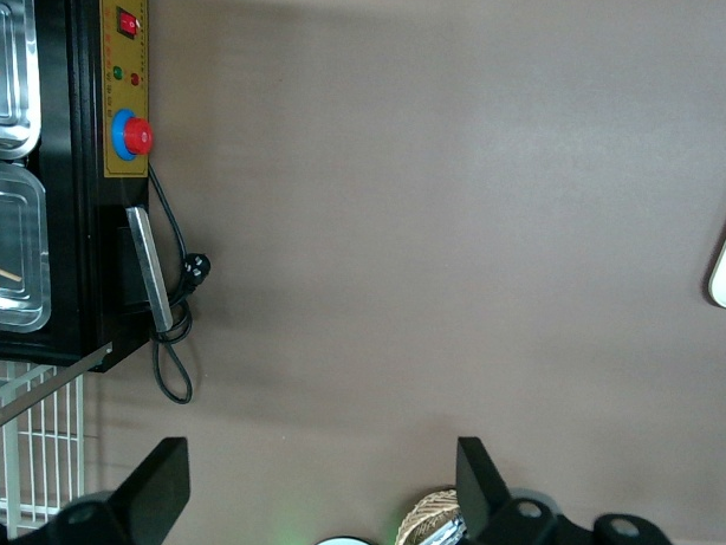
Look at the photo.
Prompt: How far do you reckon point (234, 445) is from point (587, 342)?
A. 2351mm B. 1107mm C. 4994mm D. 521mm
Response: D

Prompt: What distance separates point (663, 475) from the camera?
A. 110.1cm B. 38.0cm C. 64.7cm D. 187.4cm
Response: C

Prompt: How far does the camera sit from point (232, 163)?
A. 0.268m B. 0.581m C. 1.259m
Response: B

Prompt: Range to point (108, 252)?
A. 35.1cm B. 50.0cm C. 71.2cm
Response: B

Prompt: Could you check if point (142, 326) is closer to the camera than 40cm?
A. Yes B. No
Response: B

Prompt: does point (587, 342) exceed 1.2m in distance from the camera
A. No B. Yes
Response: A

